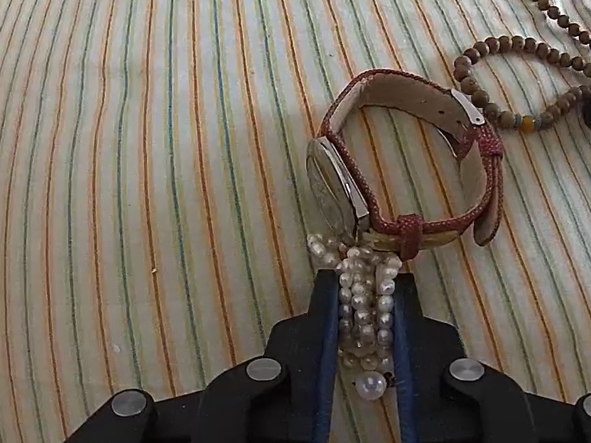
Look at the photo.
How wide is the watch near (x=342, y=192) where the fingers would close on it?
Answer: 2.2 inches.
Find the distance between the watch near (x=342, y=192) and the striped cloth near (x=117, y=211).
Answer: 2.9 inches.
